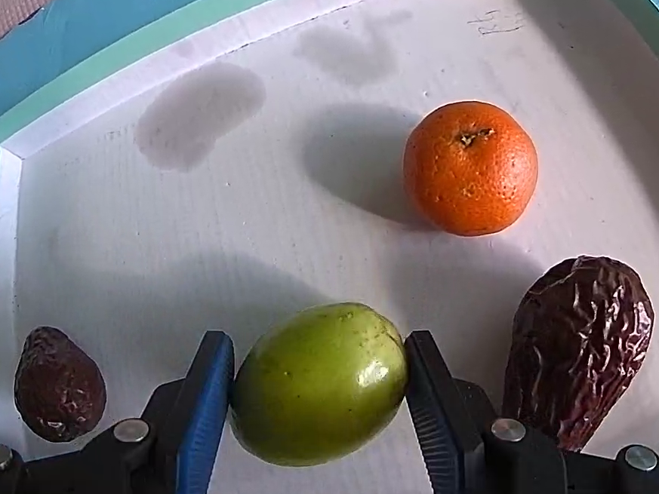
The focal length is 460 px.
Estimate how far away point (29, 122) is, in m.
0.196
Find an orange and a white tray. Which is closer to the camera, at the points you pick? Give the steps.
Orange: pixel (468, 158), depth ≈ 11.4 cm
White tray: pixel (217, 178), depth ≈ 17.2 cm
Depths: 11.4 < 17.2
Closer: orange
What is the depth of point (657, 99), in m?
0.131
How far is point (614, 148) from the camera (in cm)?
13.4
